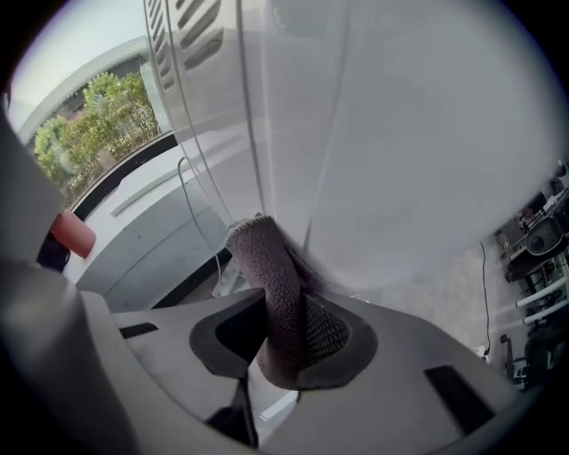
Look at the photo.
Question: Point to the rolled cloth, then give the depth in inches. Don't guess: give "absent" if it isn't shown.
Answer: (272,285), 3.6in

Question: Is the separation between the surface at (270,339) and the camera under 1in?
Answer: No

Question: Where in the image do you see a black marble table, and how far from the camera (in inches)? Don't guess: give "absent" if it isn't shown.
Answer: absent

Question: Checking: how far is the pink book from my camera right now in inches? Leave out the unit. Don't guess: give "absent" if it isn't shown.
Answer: absent

